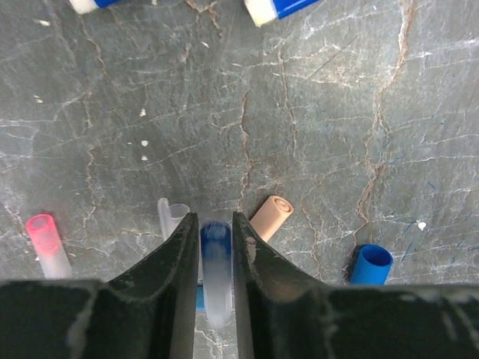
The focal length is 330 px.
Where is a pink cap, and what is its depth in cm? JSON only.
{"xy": [41, 228], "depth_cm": 15.9}
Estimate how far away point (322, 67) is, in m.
0.118
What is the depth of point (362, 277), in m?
0.159
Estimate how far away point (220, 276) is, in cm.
14.6
